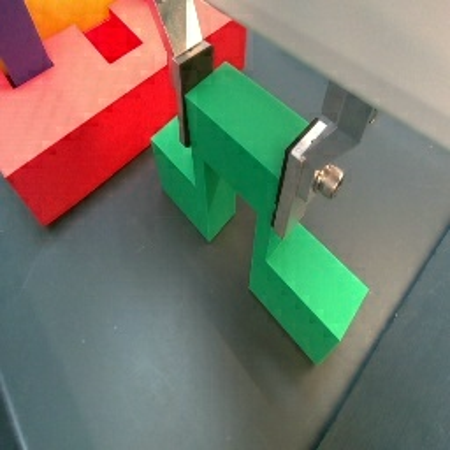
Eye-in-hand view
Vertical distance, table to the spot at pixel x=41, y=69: 55 mm
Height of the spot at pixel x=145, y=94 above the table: 44 mm
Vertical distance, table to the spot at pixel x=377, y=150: 0 mm
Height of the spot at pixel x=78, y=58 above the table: 54 mm
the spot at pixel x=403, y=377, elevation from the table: 20 mm
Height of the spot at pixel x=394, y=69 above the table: 155 mm
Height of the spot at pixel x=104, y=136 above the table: 35 mm
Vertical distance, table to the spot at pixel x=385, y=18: 161 mm
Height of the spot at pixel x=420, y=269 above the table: 0 mm
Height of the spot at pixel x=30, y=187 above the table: 38 mm
